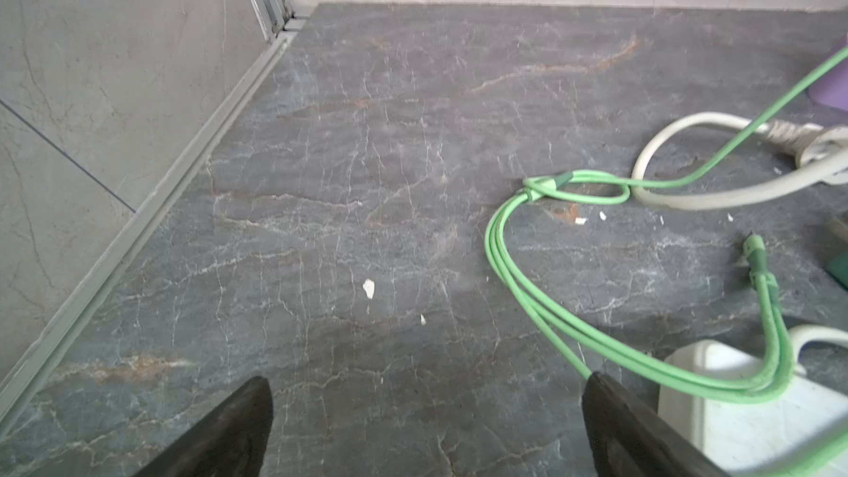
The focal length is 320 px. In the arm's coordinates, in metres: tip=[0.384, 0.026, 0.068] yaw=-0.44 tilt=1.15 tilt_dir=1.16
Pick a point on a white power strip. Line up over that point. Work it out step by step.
White power strip: pixel (746, 438)
Where the gripper would land: (432, 430)
Error right in the image ≈ 0.116 m
Error up in the image ≈ -0.005 m
Image right, in the arm's axes = (cos(yaw), sin(yaw)) = (cos(-0.44), sin(-0.44)) = (0.905, -0.426)
Image up, in the arm's axes = (-sin(yaw), cos(yaw)) = (0.426, 0.905)
Move = error right × image right + error up × image up = 0.116 × (0.905, -0.426) + (-0.005) × (0.426, 0.905) = (0.103, -0.054) m
New position = tip + move = (0.384, 0.026) + (0.103, -0.054) = (0.487, -0.028) m
Distance to move = √(0.103² + (-0.054)²) = 0.116 m
Already lined up (within 0.02 m)? 0.116 ≥ 0.02, so no
